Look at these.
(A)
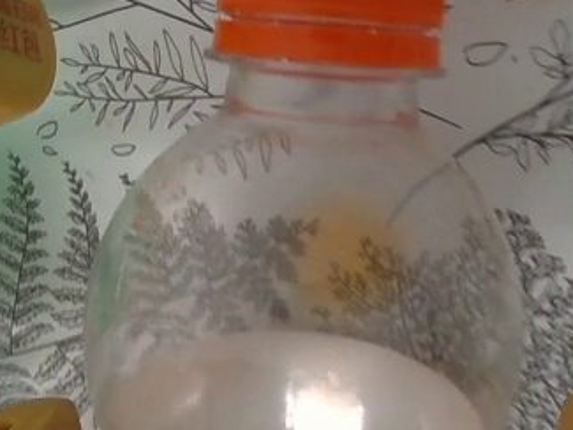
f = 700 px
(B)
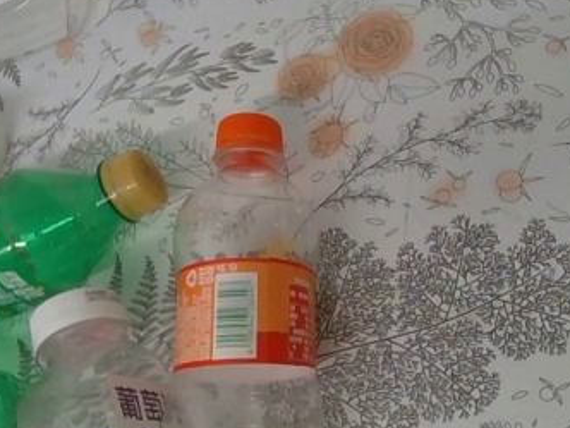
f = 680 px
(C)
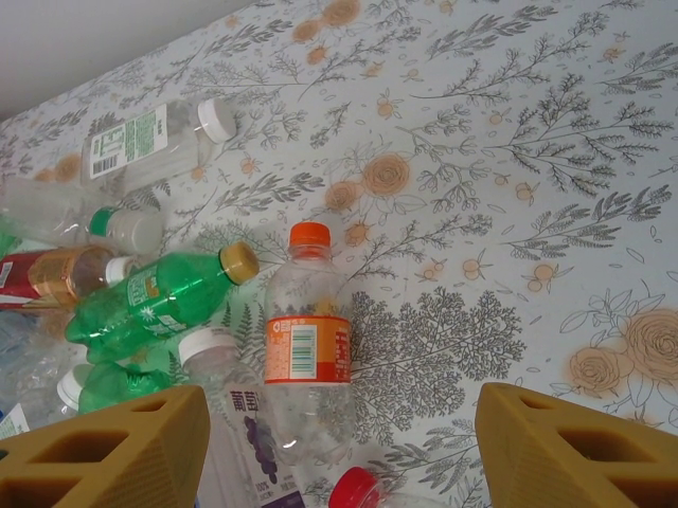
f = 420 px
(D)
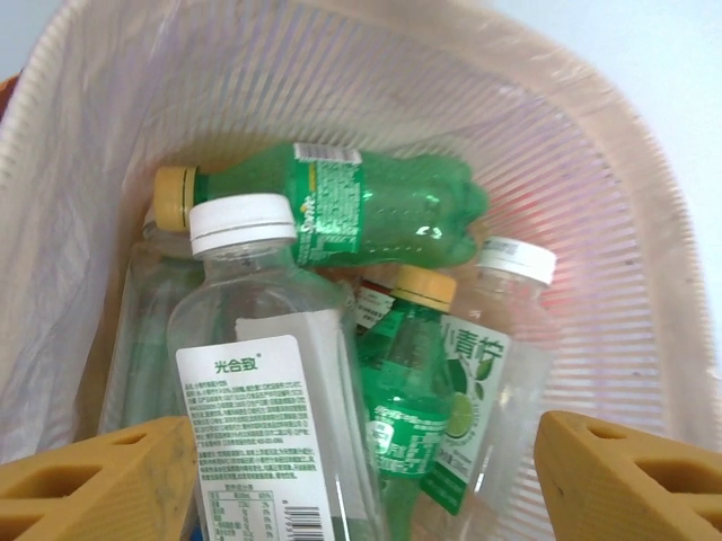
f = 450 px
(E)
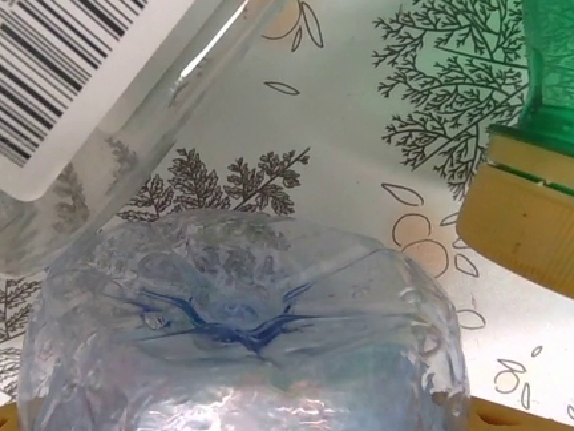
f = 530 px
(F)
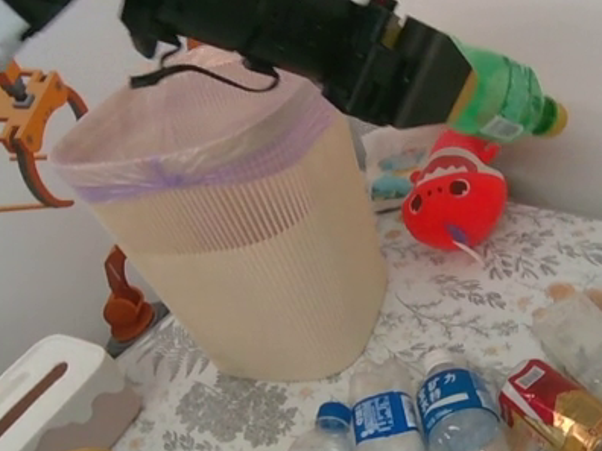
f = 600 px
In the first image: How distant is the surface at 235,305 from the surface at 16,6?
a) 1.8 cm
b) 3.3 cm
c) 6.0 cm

c

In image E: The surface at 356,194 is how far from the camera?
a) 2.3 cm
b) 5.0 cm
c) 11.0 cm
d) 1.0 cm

c

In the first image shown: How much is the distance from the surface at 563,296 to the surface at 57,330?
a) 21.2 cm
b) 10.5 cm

b

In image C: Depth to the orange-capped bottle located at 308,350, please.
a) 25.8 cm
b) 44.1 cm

a

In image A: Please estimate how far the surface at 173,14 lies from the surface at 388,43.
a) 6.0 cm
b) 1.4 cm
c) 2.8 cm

a

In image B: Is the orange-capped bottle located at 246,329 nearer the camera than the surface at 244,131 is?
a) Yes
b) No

a

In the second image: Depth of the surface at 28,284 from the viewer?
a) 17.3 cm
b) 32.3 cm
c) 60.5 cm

b

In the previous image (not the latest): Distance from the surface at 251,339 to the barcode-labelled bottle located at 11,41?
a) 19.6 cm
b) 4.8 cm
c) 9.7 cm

b

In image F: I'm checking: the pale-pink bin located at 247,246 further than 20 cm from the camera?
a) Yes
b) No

a

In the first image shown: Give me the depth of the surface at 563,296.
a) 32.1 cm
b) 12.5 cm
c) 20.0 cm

b

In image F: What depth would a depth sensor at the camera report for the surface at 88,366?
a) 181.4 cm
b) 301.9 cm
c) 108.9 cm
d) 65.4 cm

d

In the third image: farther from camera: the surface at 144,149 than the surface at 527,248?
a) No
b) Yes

b

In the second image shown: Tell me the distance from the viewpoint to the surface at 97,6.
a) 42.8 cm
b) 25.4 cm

a

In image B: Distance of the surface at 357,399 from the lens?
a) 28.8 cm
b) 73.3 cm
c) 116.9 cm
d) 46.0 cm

a

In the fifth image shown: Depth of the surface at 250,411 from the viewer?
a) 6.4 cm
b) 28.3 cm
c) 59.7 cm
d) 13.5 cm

a

